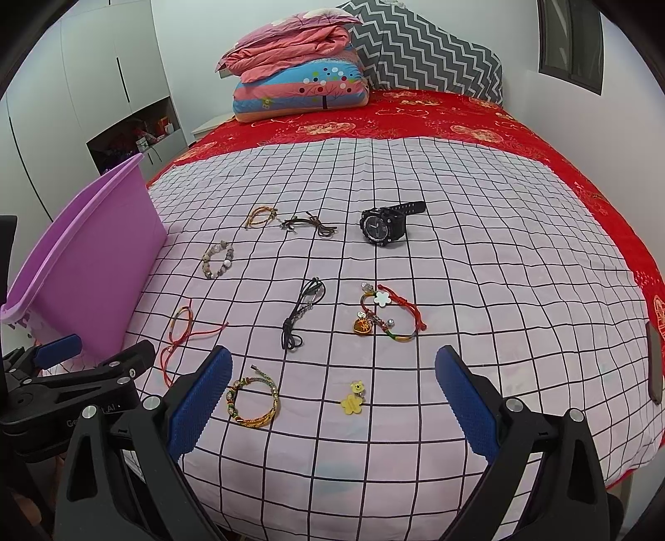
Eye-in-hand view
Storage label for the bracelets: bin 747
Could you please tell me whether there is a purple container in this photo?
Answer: Yes, there is.
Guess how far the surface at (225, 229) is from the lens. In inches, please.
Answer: 16.9
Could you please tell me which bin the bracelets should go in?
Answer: Bin 747
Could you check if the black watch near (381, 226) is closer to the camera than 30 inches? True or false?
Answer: True.
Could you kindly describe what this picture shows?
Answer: A gripper with blue pads reaches over a bed covered by a white and black checked cloth, where a watch, bracelets and cords are spread out beside a purple tub.
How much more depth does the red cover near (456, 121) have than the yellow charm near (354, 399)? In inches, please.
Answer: 24.0
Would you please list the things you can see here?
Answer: There is a black watch, several bracelets and cords, a yellow flower-shaped piece, a purple container, folded bedding and a bed with a checked cloth on it.
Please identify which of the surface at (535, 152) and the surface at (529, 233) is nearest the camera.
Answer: surface at (529, 233)
